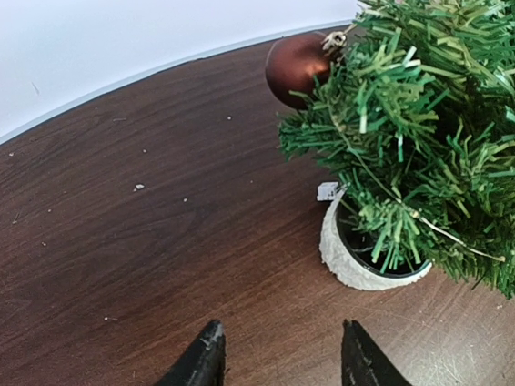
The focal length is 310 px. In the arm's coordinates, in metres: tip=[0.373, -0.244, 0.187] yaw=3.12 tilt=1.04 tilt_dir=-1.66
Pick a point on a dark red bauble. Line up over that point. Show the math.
Dark red bauble: pixel (297, 58)
Going straight down, the gripper lands at: (260, 353)
Error right in the image: about 0.005 m
Error up in the image: about 0.134 m
Image right, in the arm's axes = (cos(yaw), sin(yaw)) = (cos(3.12), sin(3.12)) = (-1.000, 0.022)
Image up, in the arm's axes = (-sin(yaw), cos(yaw)) = (-0.022, -1.000)
Move = error right * image right + error up * image up = 0.005 * (-1.000, 0.022) + 0.134 * (-0.022, -1.000) = (-0.008, -0.134) m
Goal = tip + move = (0.373, -0.244) + (-0.008, -0.134) = (0.365, -0.378) m
Length of the move = sqrt((-0.008)^2 + (-0.134)^2) = 0.134 m
Lined up to begin with (within 0.02 m)? 0.134 >= 0.02, so no
